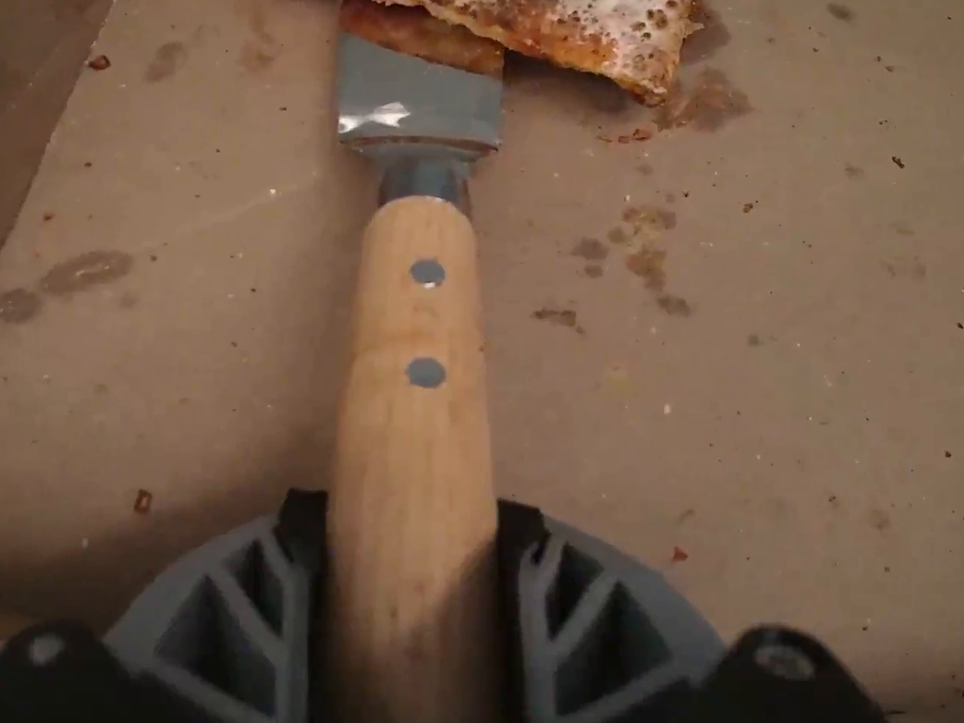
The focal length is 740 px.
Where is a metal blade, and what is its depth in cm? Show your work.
Pixel: (392, 100)
Edge pixels: (336, 89), (502, 97)
Size in pixels = sqrt((502 - 336)^2 + (97 - 89)^2) = 166 px
Actual size ≈ 4.6 cm
Distance from the camera = focal length * actual size / size in pixels = 740 * 4.6 / 166 = 20.5 cm
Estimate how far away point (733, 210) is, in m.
0.215
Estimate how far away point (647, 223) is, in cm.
21.0
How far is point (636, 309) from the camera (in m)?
0.198
